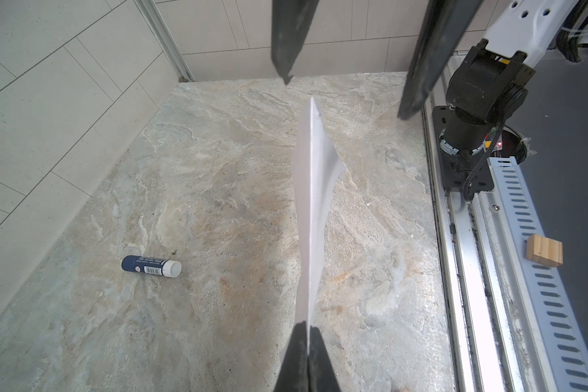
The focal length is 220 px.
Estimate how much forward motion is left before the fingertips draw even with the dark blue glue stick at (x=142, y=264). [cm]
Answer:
22.6
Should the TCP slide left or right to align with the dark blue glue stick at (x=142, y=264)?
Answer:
left
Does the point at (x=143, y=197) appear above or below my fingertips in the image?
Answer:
above
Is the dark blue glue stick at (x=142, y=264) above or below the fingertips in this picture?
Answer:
above
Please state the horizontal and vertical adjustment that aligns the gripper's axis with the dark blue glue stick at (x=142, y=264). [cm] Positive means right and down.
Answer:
-26.0, 15.0
